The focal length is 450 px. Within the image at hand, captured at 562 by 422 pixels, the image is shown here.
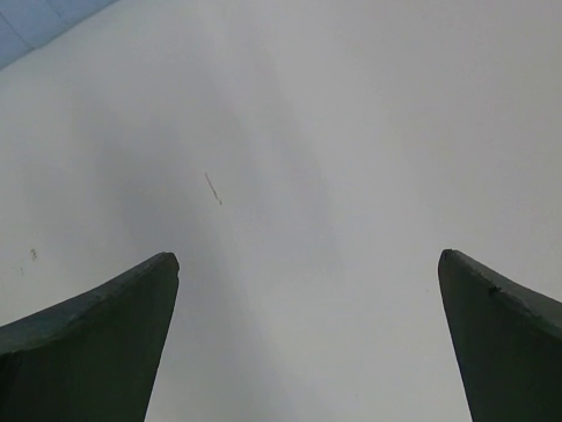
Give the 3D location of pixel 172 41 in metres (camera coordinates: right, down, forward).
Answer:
(-0.079, -0.123, 0.333)

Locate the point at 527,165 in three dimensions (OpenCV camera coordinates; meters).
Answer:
(0.189, -0.035, 0.333)

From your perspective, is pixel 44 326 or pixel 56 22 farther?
pixel 56 22

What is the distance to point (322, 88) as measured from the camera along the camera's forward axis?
0.33 meters

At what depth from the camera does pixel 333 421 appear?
344 mm

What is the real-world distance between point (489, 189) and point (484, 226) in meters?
0.03

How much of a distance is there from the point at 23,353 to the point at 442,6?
1.142 feet

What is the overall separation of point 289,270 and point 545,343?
263 millimetres

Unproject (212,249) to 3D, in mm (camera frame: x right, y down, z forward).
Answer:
(-50, 28, 338)

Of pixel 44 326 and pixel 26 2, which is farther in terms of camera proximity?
pixel 26 2

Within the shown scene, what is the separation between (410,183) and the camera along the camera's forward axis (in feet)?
1.10

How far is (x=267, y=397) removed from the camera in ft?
1.13

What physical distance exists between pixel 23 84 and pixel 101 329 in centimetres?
30.3

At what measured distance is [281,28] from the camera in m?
0.33

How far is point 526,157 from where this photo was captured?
0.33 meters

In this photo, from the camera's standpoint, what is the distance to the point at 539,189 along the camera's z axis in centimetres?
33.4

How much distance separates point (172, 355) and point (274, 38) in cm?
24.5

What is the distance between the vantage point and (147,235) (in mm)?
339

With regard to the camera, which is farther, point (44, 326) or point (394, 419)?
point (394, 419)

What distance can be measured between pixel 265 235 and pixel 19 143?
0.625 ft

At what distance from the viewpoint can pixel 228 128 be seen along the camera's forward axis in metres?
0.33
